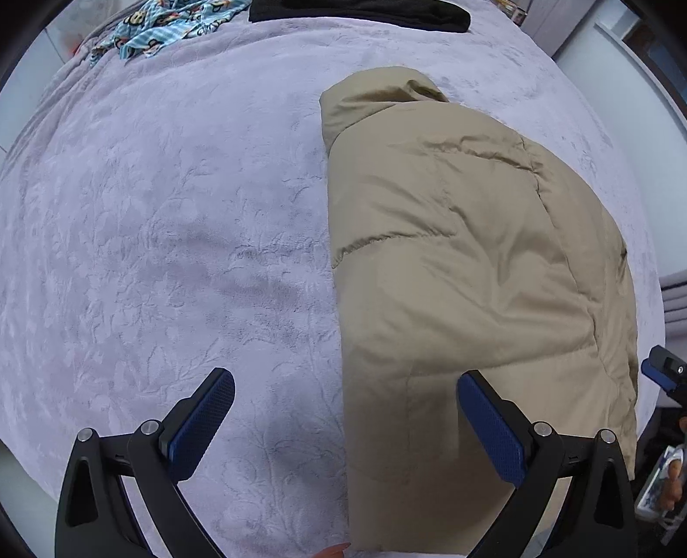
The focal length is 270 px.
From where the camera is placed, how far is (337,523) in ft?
0.511

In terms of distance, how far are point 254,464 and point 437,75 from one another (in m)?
0.523

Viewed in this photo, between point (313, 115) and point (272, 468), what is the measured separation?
13.62 inches

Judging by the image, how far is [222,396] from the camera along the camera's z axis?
0.094 m

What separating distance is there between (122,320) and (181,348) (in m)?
0.078

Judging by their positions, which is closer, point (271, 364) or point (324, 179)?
point (271, 364)

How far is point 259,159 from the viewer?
236mm

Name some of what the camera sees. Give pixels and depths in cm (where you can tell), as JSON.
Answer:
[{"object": "lavender bedspread", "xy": [168, 239], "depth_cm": 21.4}, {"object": "folded tan puffer jacket", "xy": [464, 279]}, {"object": "blue monkey-print cloth", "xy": [168, 22]}]

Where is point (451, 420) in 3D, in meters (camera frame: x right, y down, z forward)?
(0.051, 0.065, 0.106)

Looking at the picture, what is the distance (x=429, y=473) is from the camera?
0.338ft

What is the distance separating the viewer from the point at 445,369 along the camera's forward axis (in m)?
0.112

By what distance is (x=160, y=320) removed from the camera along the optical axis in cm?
19.7

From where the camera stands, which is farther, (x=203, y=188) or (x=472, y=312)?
(x=203, y=188)

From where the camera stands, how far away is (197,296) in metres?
0.204

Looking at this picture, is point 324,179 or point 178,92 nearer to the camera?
point 324,179

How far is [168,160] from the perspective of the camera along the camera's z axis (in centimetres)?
24.2

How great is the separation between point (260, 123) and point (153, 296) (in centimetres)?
21.1

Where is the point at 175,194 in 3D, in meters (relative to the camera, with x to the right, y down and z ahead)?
(-0.171, -0.089, 0.227)
